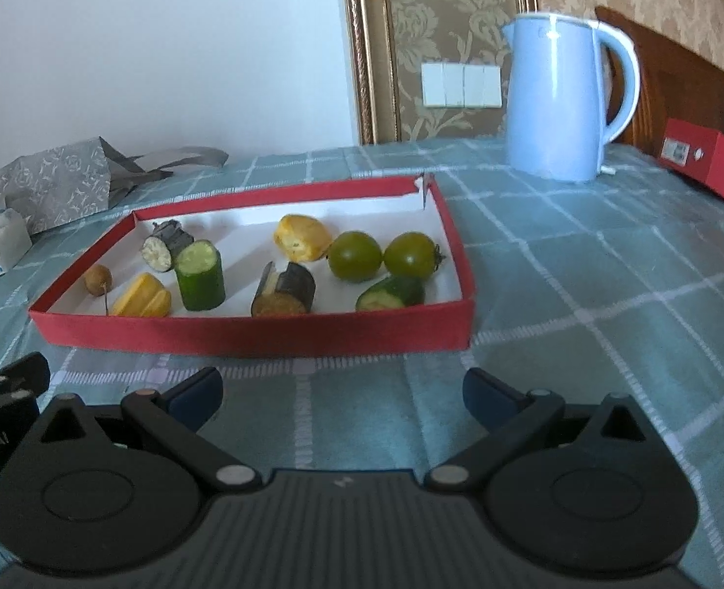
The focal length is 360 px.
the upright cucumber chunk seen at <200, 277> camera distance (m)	0.22
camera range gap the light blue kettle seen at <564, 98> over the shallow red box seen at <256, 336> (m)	0.19
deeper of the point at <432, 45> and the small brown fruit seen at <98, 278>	point at <432, 45>
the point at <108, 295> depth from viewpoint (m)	0.26
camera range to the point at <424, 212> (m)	0.33
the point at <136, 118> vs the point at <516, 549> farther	point at <136, 118>
